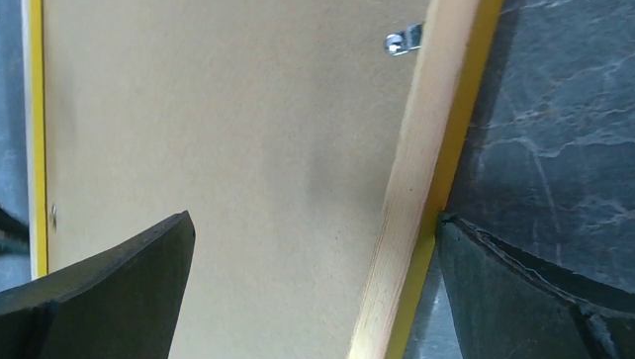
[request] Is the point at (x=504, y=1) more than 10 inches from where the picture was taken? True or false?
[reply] false
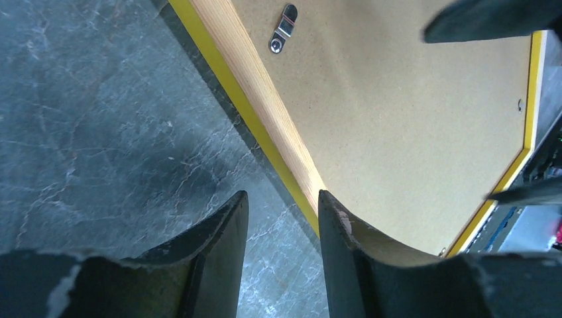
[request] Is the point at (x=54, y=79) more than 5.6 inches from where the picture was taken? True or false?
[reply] false
